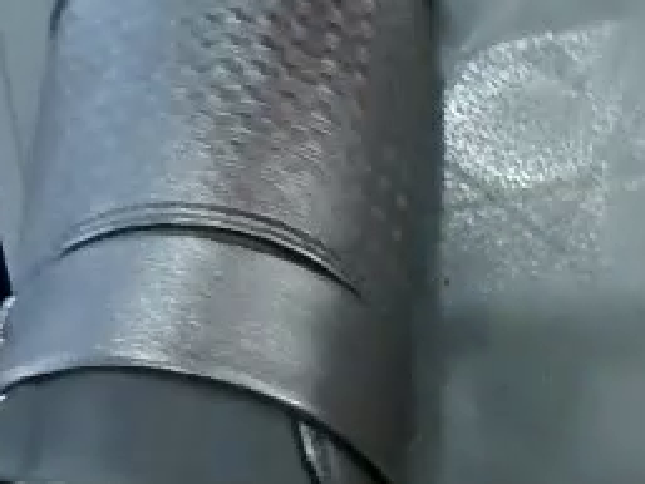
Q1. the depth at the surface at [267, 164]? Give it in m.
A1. 0.140 metres

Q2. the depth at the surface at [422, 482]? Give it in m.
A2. 0.203 metres

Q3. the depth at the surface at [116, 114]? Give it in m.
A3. 0.149 metres

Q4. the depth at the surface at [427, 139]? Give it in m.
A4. 0.165 metres

